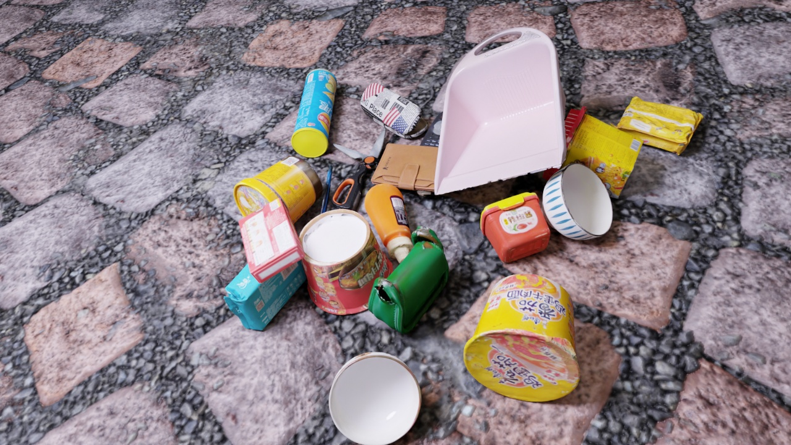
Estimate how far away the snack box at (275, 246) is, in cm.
83.7
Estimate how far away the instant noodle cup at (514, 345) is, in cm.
71.4
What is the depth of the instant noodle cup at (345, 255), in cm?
86.0
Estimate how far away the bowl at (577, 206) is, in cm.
86.3
